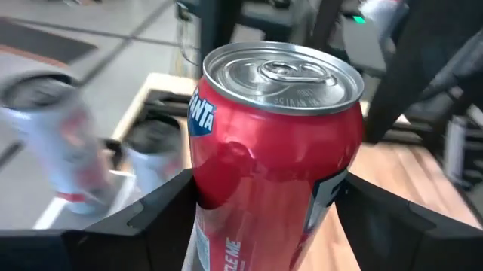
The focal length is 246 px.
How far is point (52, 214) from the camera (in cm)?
27.8
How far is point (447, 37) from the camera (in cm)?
7.7
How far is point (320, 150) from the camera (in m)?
0.071
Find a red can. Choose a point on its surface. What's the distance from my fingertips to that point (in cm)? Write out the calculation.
Where the fingertips would meet: at (266, 180), depth ≈ 11.0 cm
Red can: at (268, 159), depth ≈ 7.0 cm
Ahead = object depth - fingertip depth = 7.0 - 11.0 = -4.0 cm
Right of the fingertips ≈ -0.3 cm
Down from the fingertips ≈ -1.3 cm
Distance = sqrt(ahead^2 + right^2 + down^2) = sqrt((-4.0)^2 + (-0.3)^2 + (-1.3)^2) = 4.2 cm
